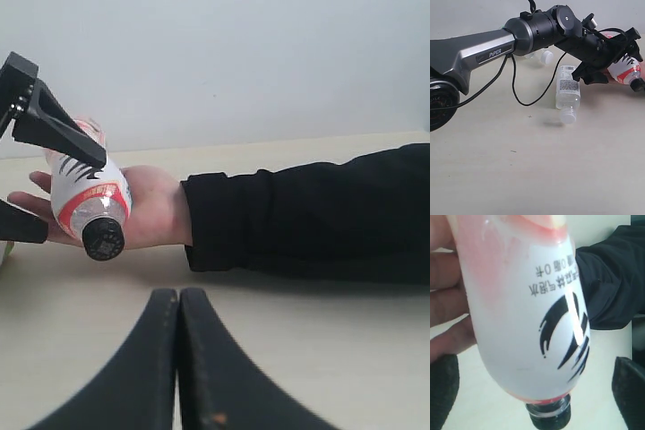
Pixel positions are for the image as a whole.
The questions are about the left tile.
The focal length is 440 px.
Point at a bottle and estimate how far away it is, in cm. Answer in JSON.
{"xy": [89, 192], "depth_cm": 30.8}
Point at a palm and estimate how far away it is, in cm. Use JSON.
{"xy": [151, 206], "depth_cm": 37.4}
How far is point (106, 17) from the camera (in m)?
0.600
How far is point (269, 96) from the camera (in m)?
0.668
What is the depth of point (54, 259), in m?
0.463
